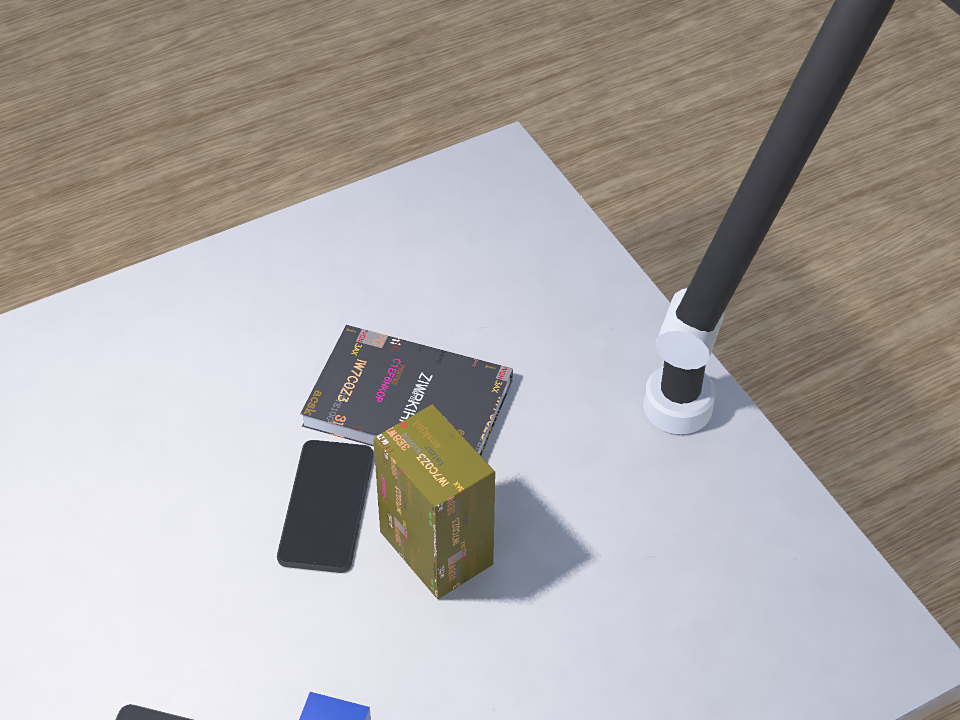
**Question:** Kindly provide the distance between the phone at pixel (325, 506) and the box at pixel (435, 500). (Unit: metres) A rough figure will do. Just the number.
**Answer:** 0.2

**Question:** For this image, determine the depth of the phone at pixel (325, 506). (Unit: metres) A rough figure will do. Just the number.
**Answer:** 1.6

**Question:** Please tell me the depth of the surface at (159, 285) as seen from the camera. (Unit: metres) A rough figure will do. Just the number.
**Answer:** 1.8

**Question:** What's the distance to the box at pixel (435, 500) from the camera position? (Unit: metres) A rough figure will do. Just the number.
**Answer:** 1.5

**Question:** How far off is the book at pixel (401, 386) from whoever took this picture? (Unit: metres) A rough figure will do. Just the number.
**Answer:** 1.7

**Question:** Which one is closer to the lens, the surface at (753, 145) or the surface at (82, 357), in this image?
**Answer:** surface at (82, 357)

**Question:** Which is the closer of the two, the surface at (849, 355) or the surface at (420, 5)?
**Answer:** surface at (849, 355)

